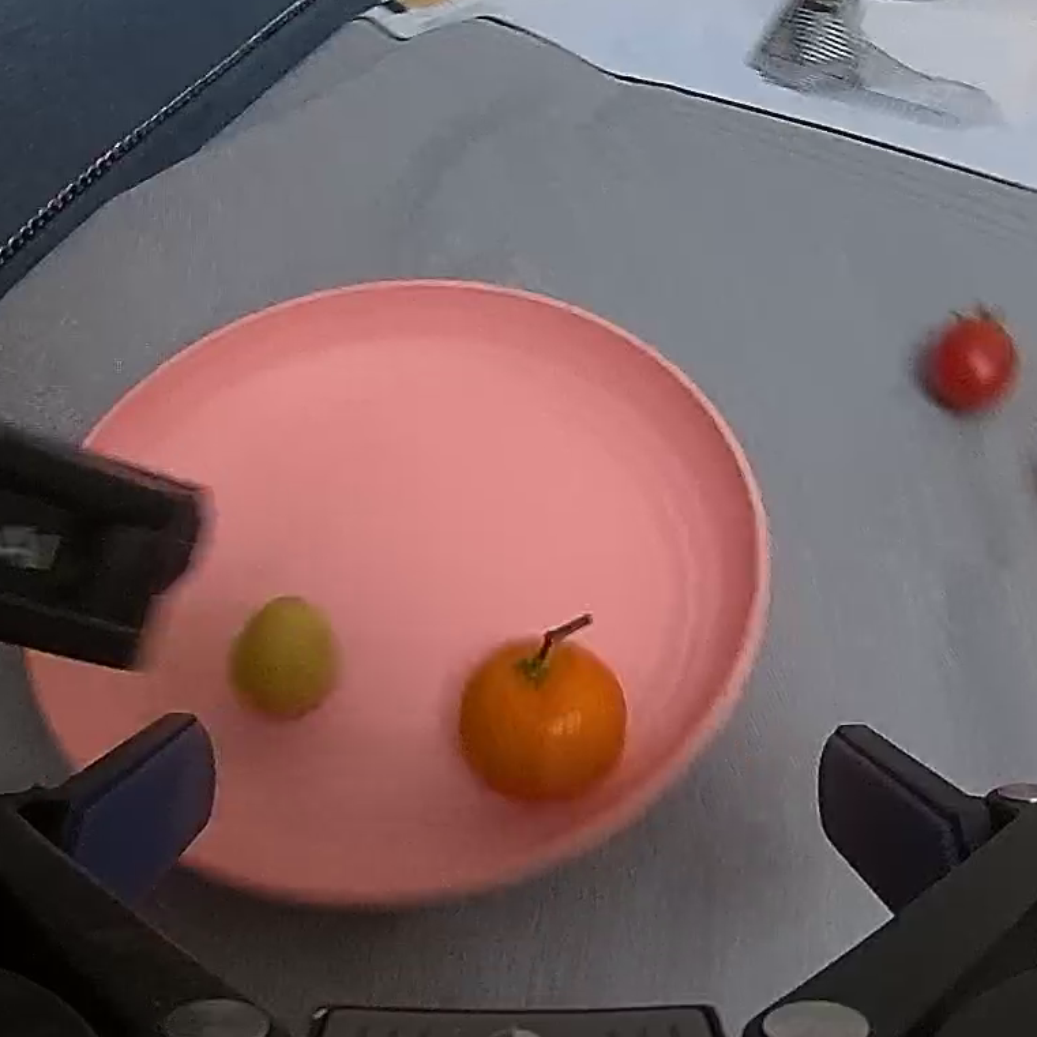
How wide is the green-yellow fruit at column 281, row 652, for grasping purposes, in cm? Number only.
3.0
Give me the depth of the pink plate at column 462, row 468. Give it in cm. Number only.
30.1
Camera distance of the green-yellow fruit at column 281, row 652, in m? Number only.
0.246
